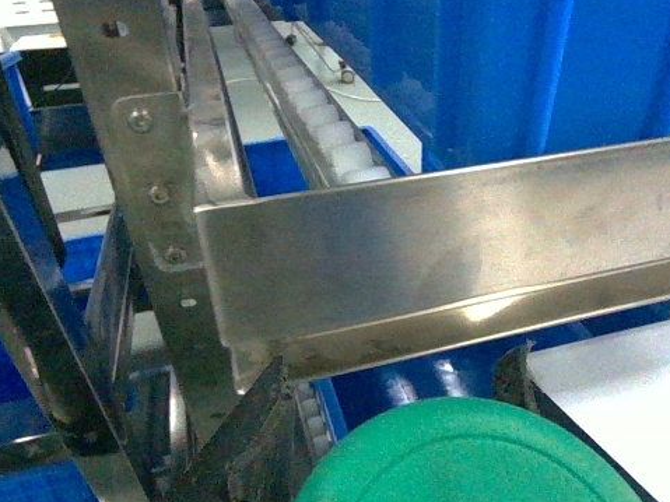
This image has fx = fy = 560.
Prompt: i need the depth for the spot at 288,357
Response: 252 millimeters

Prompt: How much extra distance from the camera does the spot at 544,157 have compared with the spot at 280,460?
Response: 152 millimeters

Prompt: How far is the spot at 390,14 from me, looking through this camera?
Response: 297 millimeters

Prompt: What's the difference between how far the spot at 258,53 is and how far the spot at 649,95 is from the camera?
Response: 309 millimeters

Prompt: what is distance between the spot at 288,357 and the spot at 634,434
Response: 211 millimeters

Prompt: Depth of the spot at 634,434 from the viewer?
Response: 318 millimeters

